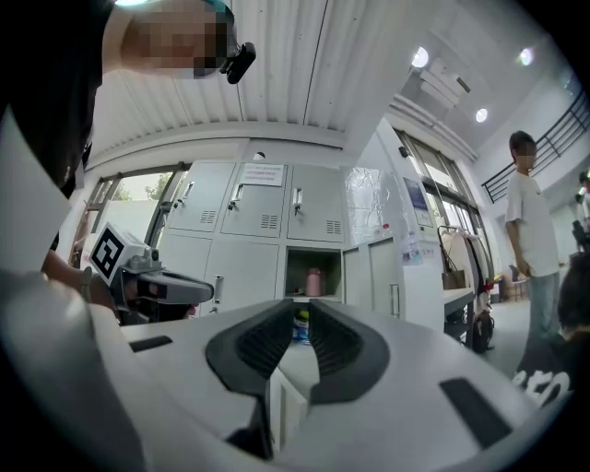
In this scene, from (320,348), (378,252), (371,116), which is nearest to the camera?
(320,348)

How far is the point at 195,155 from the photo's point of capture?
56.90 inches

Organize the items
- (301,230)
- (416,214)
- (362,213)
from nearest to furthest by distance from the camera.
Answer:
(301,230) < (362,213) < (416,214)

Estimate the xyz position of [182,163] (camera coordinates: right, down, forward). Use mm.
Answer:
(-1618, -977, 1512)

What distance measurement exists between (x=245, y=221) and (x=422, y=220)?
71.49 inches

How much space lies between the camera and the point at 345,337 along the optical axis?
0.231 ft

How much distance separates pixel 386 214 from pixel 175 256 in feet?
3.667

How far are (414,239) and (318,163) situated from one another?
45.70 inches

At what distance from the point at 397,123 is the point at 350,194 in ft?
12.452

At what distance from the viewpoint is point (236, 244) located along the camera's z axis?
0.552 metres

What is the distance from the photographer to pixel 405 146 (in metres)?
2.426

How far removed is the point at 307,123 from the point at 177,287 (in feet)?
6.223

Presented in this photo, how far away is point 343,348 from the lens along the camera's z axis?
70 millimetres

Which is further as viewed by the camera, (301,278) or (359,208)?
(301,278)

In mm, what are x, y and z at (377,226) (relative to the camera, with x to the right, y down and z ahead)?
(439, -36, 704)

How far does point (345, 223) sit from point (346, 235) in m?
0.061

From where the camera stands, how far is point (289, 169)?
28.44 inches

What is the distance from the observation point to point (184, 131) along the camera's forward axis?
123.8cm

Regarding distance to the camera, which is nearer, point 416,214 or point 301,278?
point 301,278

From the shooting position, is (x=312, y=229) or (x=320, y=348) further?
(x=312, y=229)

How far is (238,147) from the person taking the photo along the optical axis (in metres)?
1.362

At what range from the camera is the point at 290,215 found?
626 millimetres

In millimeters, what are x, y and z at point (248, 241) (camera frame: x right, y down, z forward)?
(-206, 39, 562)
